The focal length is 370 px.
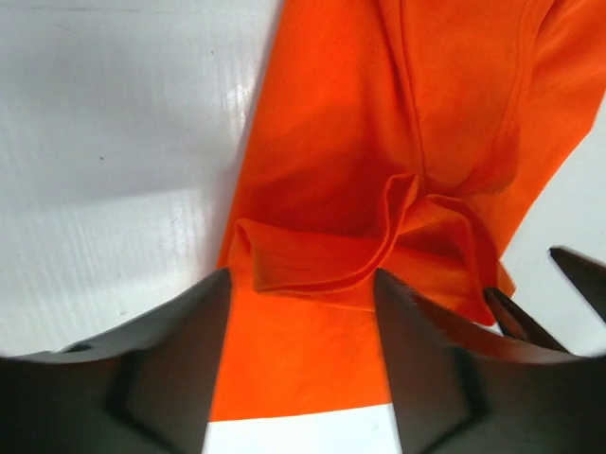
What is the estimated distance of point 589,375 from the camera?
0.041m

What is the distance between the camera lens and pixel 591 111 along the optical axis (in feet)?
0.889

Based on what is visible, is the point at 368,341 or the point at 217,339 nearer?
the point at 217,339

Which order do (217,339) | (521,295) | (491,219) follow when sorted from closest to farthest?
(217,339) < (491,219) < (521,295)

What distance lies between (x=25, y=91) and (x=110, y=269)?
0.282 ft

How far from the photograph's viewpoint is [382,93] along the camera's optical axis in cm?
19.8

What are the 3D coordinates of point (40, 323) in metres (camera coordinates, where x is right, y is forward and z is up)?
(-0.132, 0.186, -0.046)

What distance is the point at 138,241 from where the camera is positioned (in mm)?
187

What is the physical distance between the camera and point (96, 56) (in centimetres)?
14.9

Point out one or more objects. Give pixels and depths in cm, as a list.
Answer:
- shirt [379,142]: 20.8 cm

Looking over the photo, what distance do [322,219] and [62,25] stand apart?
147mm

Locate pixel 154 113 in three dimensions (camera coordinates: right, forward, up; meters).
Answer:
(-0.066, 0.166, 0.054)

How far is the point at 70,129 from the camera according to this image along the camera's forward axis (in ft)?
0.513

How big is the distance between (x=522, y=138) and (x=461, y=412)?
24.4 centimetres

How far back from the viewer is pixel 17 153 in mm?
153

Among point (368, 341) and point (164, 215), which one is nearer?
point (164, 215)

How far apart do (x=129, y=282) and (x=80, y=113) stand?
86 millimetres

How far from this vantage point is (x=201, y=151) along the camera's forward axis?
18.0 cm
